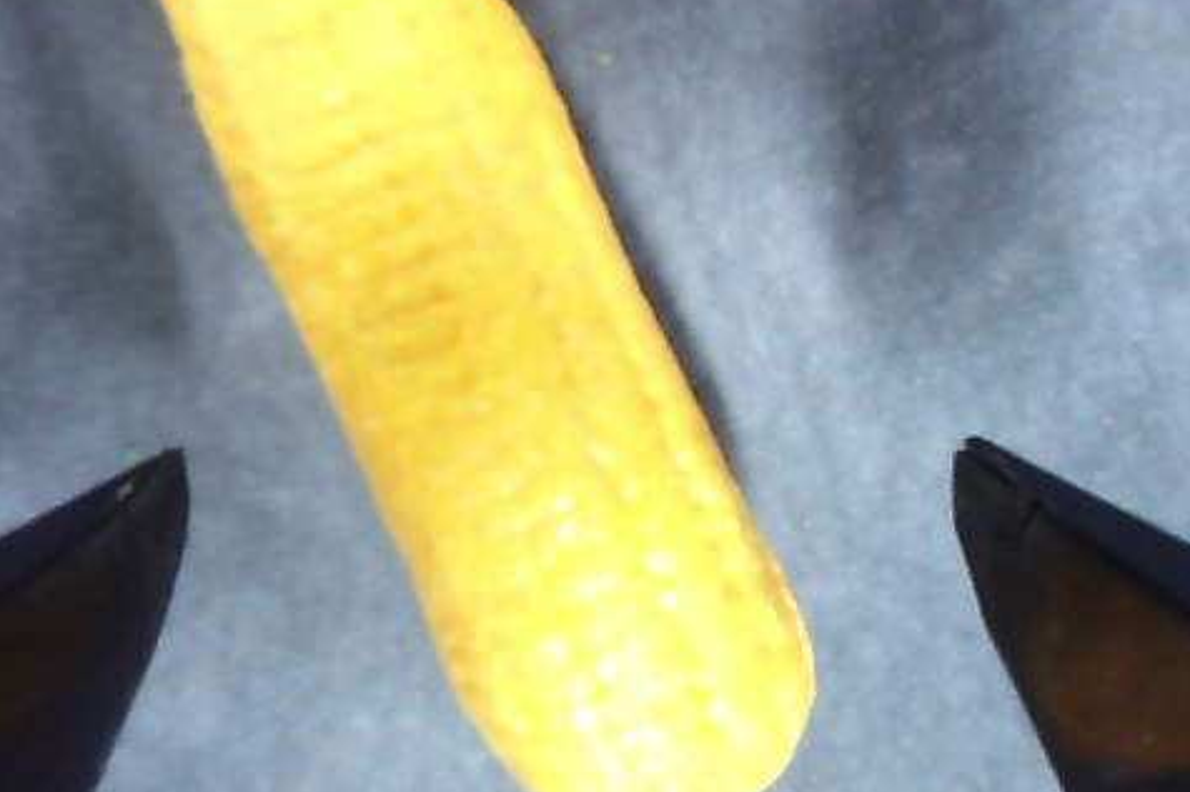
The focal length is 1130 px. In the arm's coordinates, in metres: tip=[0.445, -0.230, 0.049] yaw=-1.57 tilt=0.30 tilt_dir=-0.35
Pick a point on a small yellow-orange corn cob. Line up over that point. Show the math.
Small yellow-orange corn cob: pixel (482, 327)
Where the gripper would land: (551, 422)
Offset right in the picture ≈ -0.011 m
Offset up in the picture ≈ 0.019 m
Picture right, in the arm's axes = (cos(yaw), sin(yaw)) = (cos(-1.57), sin(-1.57)) = (0.001, -1.000)
Picture up, in the arm's axes = (-sin(yaw), cos(yaw)) = (1.000, 0.001)
Move = offset right × picture right + offset up × picture up = -0.011 × (0.001, -1.000) + 0.019 × (1.000, 0.001) = (0.019, 0.011) m
New position = tip + move = (0.445, -0.230) + (0.019, 0.011) = (0.464, -0.219) m
Distance to move = √(0.019² + 0.011²) = 0.022 m
Lined up before the move (within 0.02 m)? 0.022 ≥ 0.02, so no
